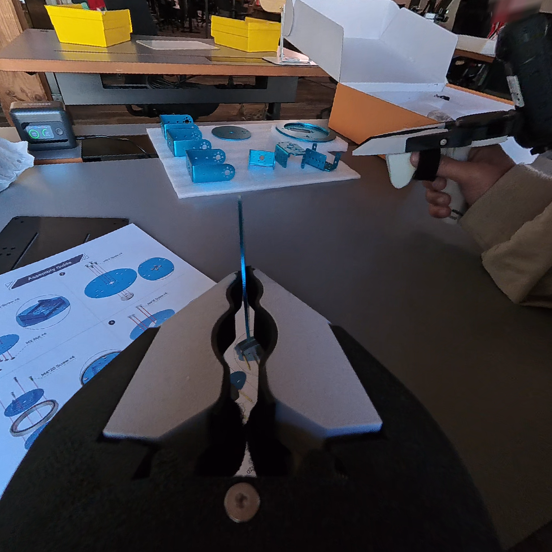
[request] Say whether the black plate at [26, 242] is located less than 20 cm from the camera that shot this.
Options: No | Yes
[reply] No
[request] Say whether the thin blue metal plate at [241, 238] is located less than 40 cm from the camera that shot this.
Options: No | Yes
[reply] Yes
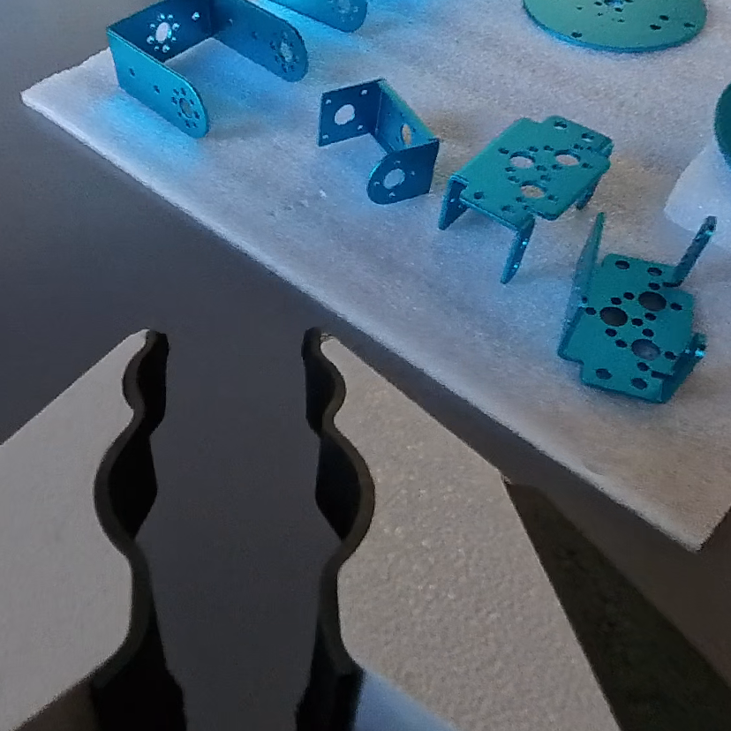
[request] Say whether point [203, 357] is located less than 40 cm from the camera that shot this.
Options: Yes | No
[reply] Yes
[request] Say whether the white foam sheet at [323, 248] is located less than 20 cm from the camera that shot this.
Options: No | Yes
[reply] No
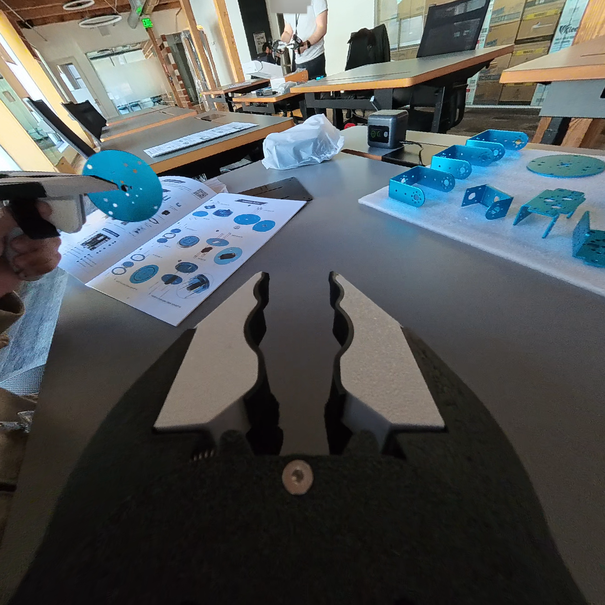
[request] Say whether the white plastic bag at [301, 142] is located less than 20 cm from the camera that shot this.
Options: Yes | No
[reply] No
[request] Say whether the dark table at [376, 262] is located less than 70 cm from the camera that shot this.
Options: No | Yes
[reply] Yes
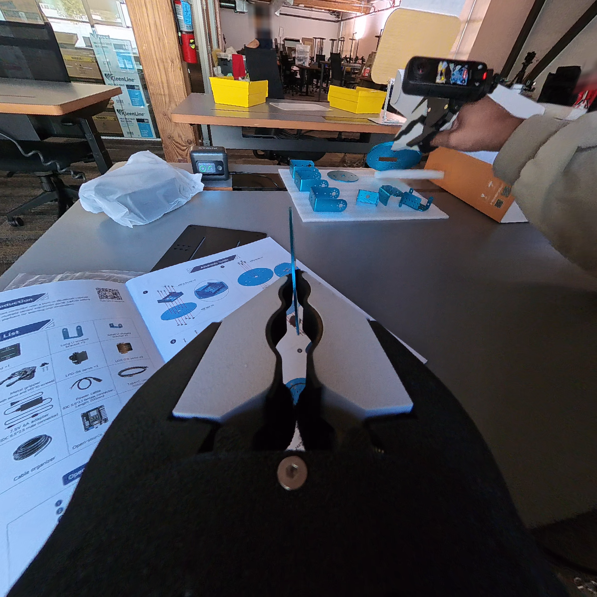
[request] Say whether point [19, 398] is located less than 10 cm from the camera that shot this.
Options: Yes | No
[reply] No
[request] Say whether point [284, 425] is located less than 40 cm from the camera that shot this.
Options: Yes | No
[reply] Yes
